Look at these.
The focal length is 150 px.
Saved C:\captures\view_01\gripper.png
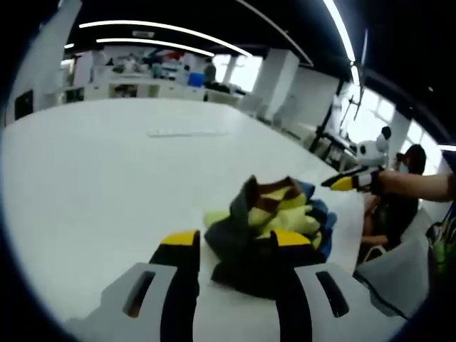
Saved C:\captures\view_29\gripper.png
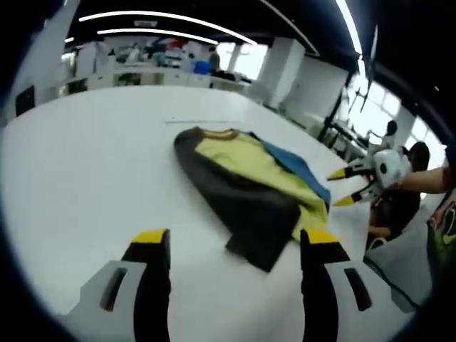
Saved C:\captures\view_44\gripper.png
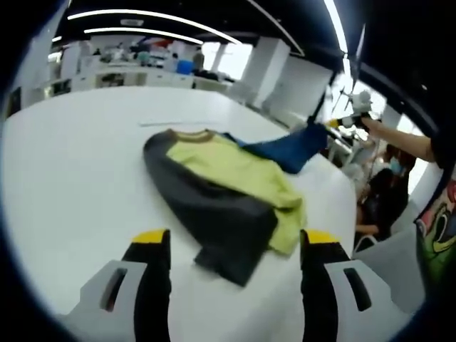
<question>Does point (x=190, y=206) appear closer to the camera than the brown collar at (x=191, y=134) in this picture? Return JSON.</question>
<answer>{"estimate": true}</answer>
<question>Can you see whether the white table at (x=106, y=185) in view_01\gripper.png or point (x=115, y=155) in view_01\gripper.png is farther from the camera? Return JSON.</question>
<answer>{"estimate": "point (x=115, y=155) in view_01\\gripper.png"}</answer>
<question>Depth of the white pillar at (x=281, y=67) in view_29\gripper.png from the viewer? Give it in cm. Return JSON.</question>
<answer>{"estimate_cm": 347}</answer>
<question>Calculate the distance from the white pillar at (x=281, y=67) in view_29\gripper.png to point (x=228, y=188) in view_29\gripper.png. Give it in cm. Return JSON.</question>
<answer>{"estimate_cm": 454}</answer>
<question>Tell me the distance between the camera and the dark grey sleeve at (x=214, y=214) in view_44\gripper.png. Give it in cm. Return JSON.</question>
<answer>{"estimate_cm": 18}</answer>
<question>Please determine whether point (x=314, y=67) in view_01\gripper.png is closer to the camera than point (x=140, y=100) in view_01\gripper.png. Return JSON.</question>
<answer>{"estimate": false}</answer>
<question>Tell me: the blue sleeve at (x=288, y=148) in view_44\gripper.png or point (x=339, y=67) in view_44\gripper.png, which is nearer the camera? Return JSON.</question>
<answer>{"estimate": "blue sleeve at (x=288, y=148) in view_44\\gripper.png"}</answer>
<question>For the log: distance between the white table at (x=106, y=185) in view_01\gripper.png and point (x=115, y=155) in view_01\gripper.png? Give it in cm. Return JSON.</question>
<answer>{"estimate_cm": 10}</answer>
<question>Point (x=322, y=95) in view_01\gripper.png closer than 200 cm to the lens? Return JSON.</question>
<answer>{"estimate": false}</answer>
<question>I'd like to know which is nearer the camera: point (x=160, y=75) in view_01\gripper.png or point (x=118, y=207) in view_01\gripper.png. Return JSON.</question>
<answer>{"estimate": "point (x=118, y=207) in view_01\\gripper.png"}</answer>
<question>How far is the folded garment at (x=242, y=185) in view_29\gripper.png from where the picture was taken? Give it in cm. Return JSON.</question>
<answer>{"estimate_cm": 24}</answer>
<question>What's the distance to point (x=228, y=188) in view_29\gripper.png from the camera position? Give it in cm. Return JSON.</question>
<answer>{"estimate_cm": 22}</answer>
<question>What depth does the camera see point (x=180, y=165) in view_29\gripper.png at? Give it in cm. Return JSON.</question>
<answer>{"estimate_cm": 26}</answer>
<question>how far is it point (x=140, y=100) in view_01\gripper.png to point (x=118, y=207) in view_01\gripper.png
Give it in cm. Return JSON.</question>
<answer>{"estimate_cm": 77}</answer>
